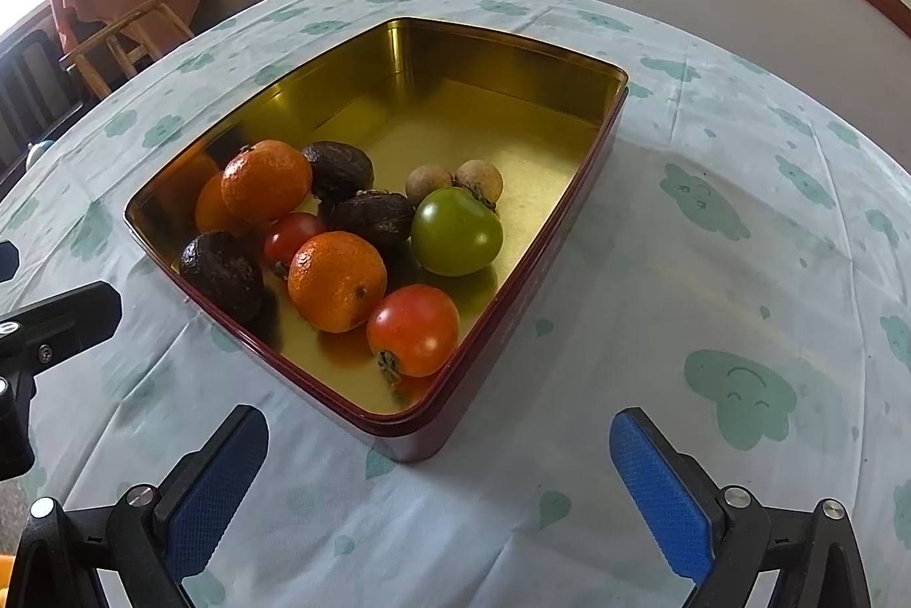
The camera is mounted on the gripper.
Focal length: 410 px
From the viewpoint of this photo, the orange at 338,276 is 14 centimeters away.
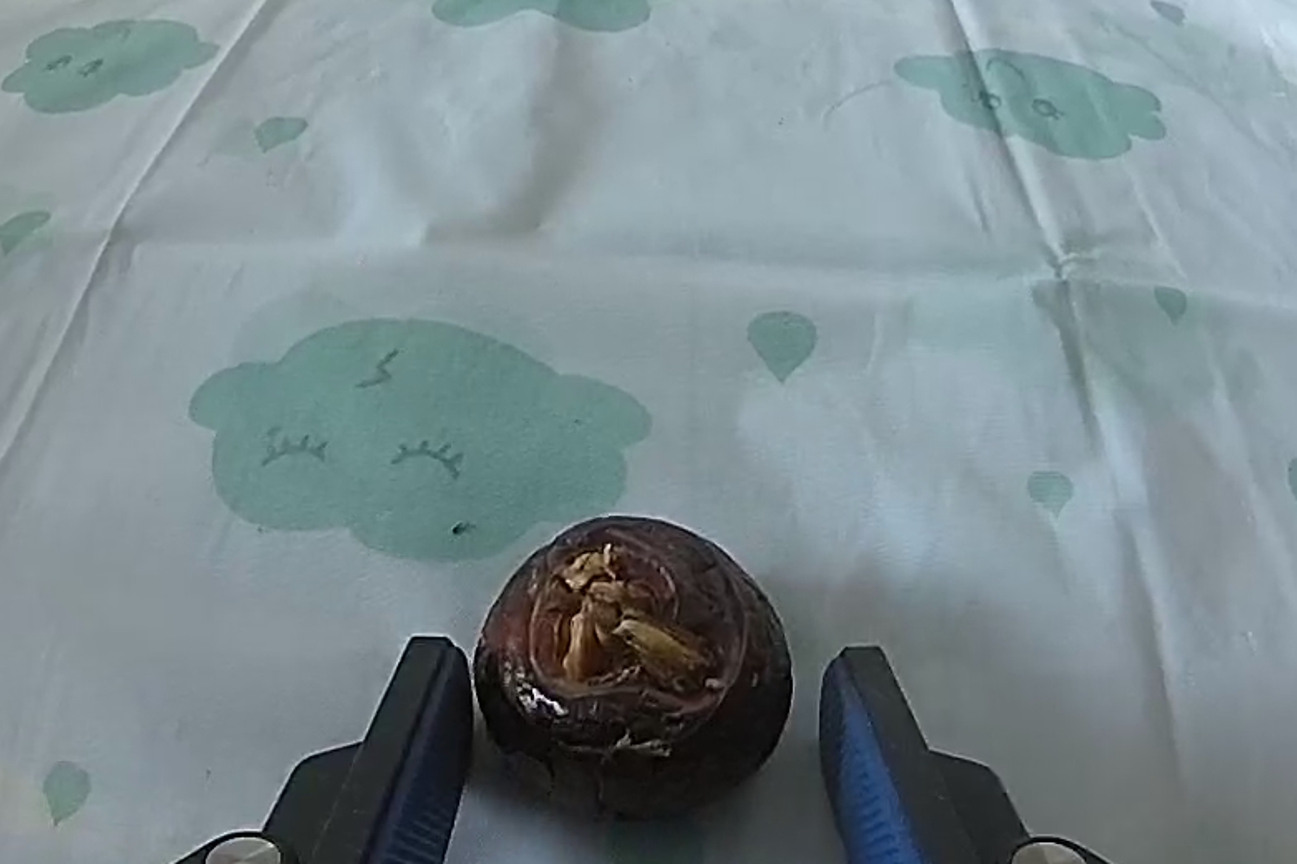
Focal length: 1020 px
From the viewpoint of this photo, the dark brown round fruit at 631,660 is 11 centimeters away.
